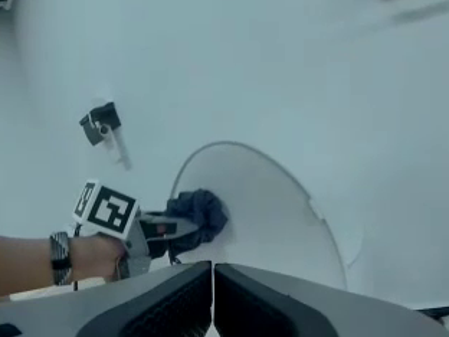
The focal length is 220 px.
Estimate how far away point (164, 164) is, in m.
0.83
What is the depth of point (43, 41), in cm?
104.4
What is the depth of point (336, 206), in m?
0.54
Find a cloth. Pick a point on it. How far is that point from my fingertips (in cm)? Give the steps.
Where the fingertips would meet: pixel (202, 260), depth: about 10.7 cm
Cloth: pixel (200, 206), depth: about 36.2 cm
Ahead = object depth - fingertip depth = 36.2 - 10.7 = 25.5 cm
Right of the fingertips: about -1.9 cm
Down from the fingertips: about 2.9 cm
Distance = sqrt(ahead^2 + right^2 + down^2) = sqrt(25.5^2 + (-1.9)^2 + 2.9^2) = 25.7 cm
